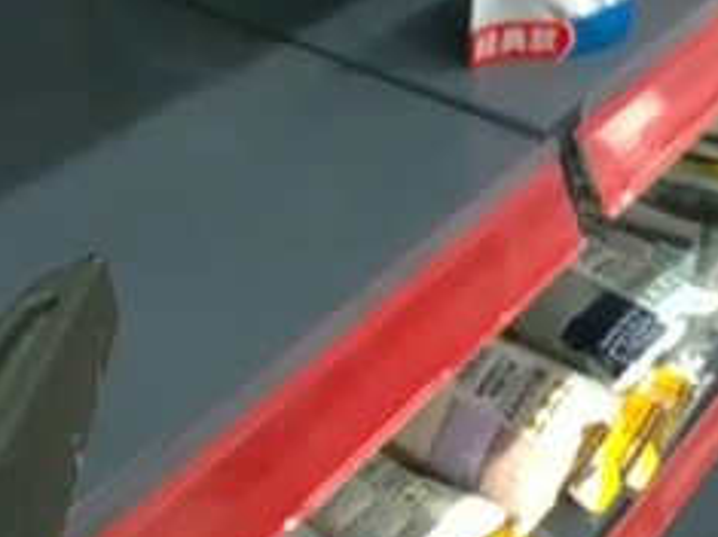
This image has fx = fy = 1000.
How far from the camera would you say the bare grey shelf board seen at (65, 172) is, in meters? I'd estimate 0.403 meters.
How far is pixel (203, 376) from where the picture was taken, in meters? 0.303 meters.
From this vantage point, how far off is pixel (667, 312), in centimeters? Maybe 79.2 centimeters.
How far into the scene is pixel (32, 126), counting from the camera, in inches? Around 17.0 inches.
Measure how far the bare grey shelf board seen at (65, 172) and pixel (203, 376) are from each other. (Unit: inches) I get 5.5 inches.
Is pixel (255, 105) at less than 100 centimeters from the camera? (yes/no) yes
